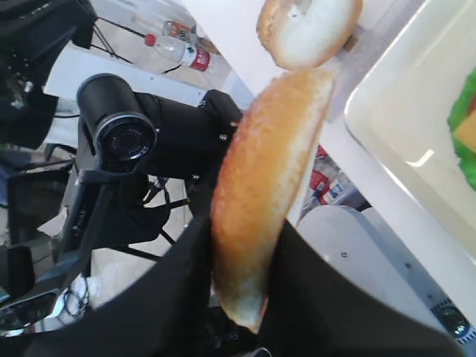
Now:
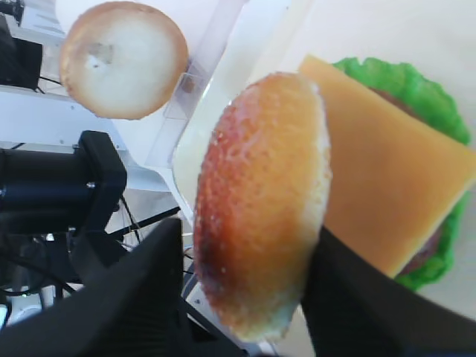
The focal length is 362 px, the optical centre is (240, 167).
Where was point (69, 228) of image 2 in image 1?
[193, 176]
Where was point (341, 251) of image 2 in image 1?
on the gripper
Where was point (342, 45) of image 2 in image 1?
out of view
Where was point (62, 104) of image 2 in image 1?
[142, 74]
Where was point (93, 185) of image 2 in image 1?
[225, 137]
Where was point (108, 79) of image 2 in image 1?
[297, 30]
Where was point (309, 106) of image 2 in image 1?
moved
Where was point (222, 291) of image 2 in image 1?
moved
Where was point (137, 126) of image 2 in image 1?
hidden
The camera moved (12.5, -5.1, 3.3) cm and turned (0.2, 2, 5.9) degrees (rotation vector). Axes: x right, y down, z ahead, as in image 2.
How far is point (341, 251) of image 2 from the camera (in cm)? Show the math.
Same point in image 1: it moves with the camera, so can't triangulate
Depth by eye ≈ 9.4 cm
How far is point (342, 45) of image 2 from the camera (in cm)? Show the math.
Same point in image 1: out of view, so can't triangulate
Depth by eye ≈ 21.1 cm
